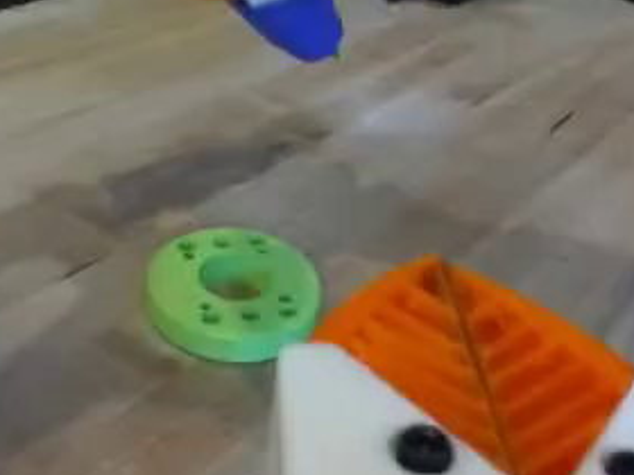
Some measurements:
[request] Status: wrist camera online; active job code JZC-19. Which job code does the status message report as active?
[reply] JZC-19
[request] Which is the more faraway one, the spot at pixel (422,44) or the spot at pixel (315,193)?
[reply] The spot at pixel (422,44) is further away.
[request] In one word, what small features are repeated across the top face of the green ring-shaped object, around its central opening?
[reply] Holes
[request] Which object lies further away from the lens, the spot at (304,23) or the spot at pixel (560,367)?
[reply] The spot at (304,23) sits farther back.
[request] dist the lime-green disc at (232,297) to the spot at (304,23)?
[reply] My estimate is 140 mm.
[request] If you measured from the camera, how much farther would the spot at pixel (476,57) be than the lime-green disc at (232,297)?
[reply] About 328 mm further away.
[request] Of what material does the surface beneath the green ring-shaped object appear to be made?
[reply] Wood
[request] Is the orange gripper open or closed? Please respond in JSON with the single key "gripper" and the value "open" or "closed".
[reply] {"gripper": "closed"}
